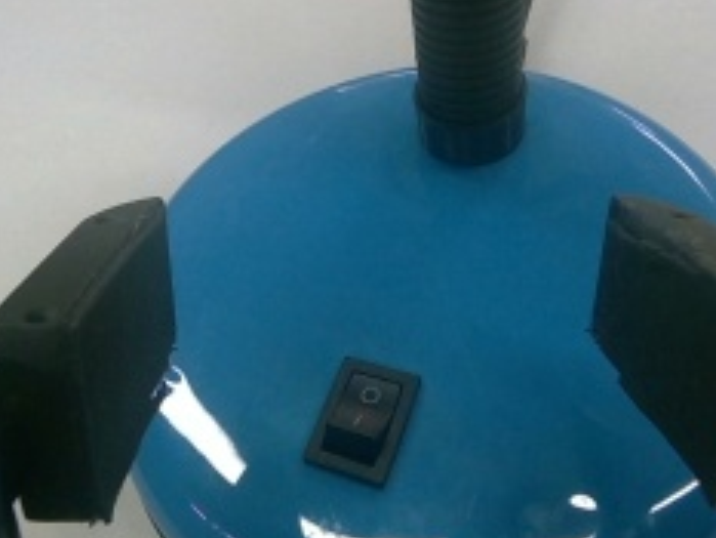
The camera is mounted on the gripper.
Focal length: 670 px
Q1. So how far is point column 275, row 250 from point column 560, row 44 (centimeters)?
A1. Approx. 12.3 centimetres.

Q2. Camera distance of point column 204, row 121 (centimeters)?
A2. Approx. 20.7 centimetres.

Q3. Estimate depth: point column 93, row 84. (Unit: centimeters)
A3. Approx. 22.6 centimetres.

